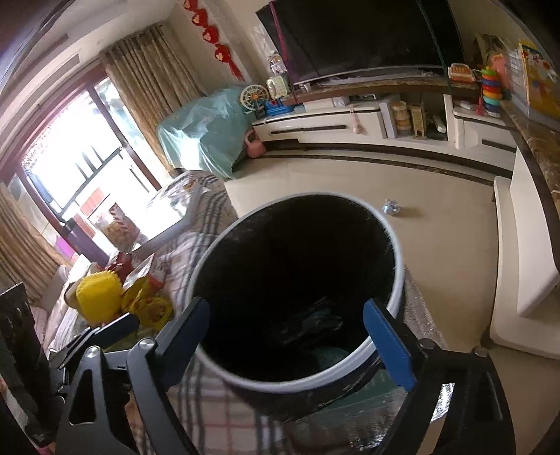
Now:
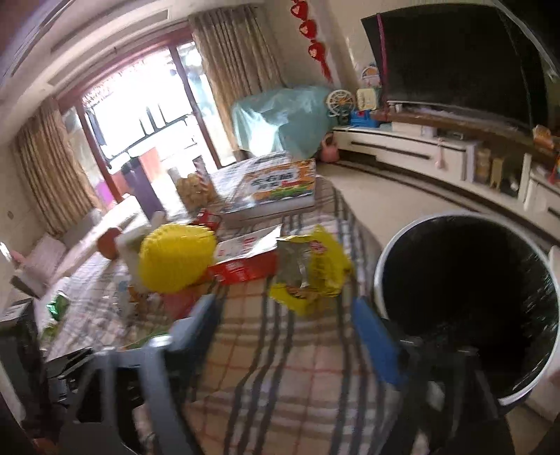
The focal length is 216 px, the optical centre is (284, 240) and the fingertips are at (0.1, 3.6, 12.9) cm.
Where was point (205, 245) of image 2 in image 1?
[110, 284]
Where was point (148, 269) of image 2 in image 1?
[86, 312]
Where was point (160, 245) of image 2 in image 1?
[85, 292]
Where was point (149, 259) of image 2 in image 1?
[83, 303]
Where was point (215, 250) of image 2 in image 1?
[122, 284]
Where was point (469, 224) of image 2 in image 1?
[294, 204]
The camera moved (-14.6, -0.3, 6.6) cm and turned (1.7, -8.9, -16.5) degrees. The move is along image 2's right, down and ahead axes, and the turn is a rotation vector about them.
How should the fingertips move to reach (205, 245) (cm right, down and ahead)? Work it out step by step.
Same point in image 1: (110, 284)
Lens distortion: too large to triangulate
Depth ≈ 20.4 cm
Right of the camera ≈ -7.8 cm
Down from the camera ≈ 0.5 cm
From the fingertips = (right, down, depth) - fingertips = (-7.8, 0.5, 20.4) - (0.1, 3.6, 12.9) = (-7.9, -3.1, 7.5) cm
If I closed now, would that point be between the fingertips? no
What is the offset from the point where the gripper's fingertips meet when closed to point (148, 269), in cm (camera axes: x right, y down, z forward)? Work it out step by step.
Same point in image 1: (86, 312)
Lens distortion: too large to triangulate
Depth ≈ 17.9 cm
Right of the camera ≈ -13.3 cm
Down from the camera ≈ 2.9 cm
From the fingertips = (right, down, depth) - fingertips = (-13.3, 2.9, 17.9) - (0.1, 3.6, 12.9) = (-13.4, -0.7, 5.0) cm
If I closed now, would that point be between the fingertips? no
